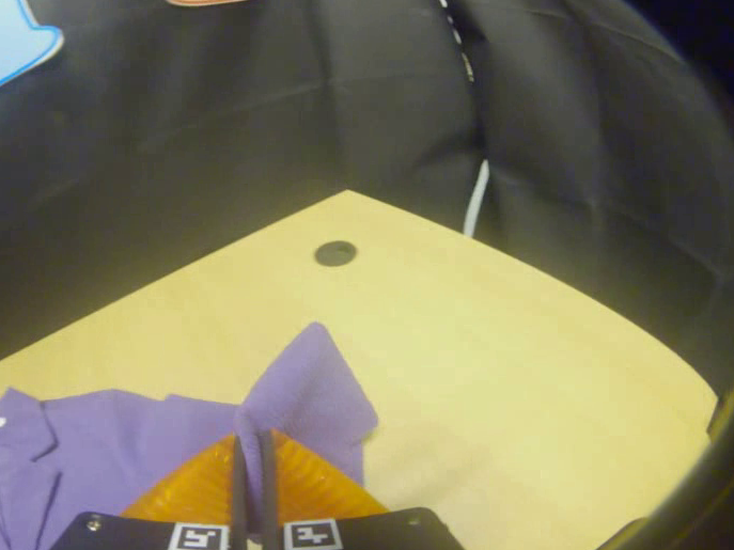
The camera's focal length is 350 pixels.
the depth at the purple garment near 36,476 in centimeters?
13.8
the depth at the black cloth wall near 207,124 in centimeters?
36.5
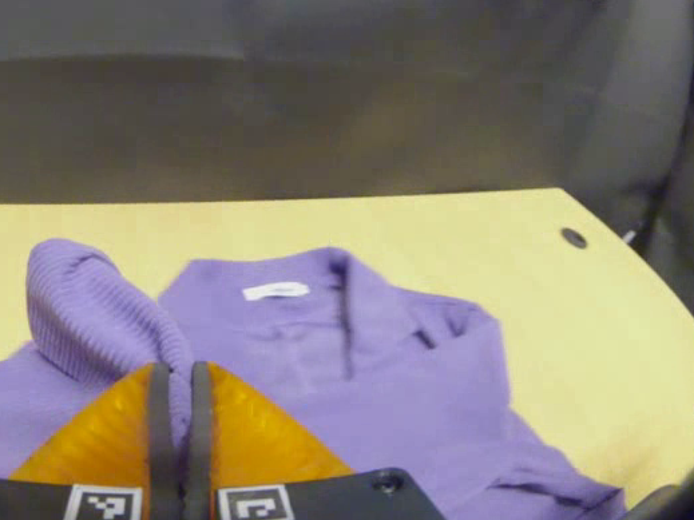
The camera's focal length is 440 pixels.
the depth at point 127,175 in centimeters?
44.5
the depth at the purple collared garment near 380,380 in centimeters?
32.0
